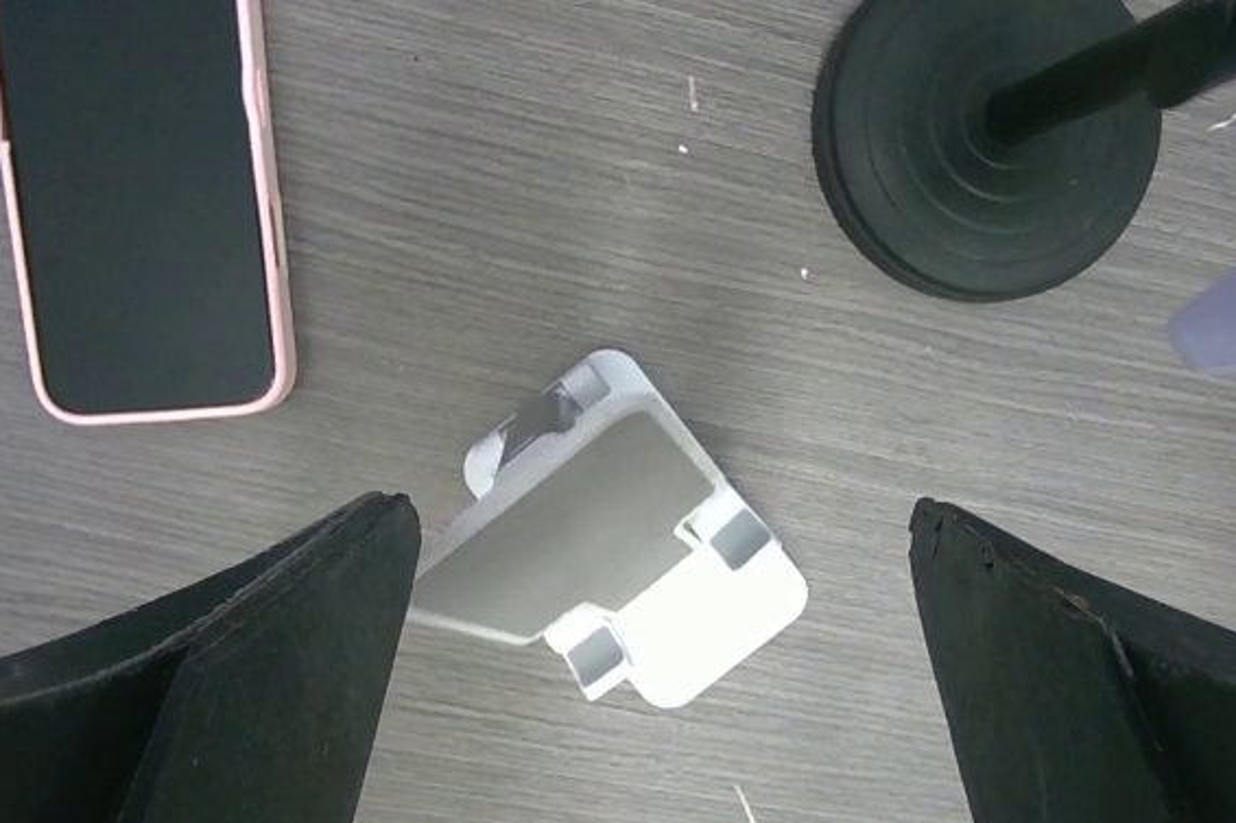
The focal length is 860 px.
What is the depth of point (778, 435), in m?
0.28
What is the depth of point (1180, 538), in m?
0.30
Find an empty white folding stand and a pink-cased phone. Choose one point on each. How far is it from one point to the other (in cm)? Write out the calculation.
Empty white folding stand: pixel (614, 588), depth ≈ 21.8 cm
Pink-cased phone: pixel (134, 151), depth ≈ 24.9 cm
Offset across the image ≈ 18.8 cm
Depth offset = 24.9 - 21.8 = 3.1 cm
Total distance = √(offset across the image² + depth offset²) = √(18.8² + 3.1²) = 19.1 cm
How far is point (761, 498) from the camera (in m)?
0.28
